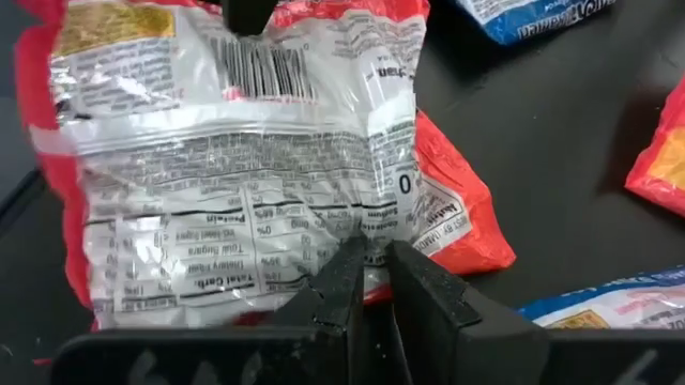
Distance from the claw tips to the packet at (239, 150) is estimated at 5.2 cm.
